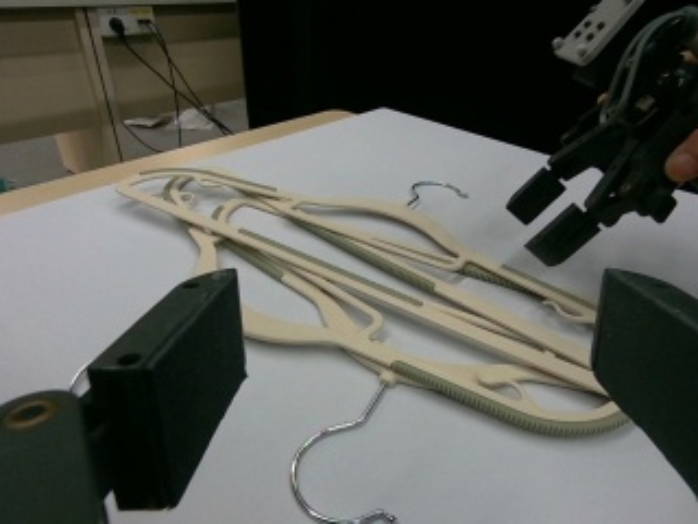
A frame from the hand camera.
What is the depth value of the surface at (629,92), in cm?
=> around 24.6 cm
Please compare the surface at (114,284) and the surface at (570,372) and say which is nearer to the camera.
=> the surface at (570,372)
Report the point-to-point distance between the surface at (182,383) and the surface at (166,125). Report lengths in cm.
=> around 243.6 cm
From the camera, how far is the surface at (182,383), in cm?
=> around 7.3 cm
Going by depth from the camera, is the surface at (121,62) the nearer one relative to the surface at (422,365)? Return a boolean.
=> false
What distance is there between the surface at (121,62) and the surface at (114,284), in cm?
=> around 155.8 cm
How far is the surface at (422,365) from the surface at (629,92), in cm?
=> around 18.6 cm
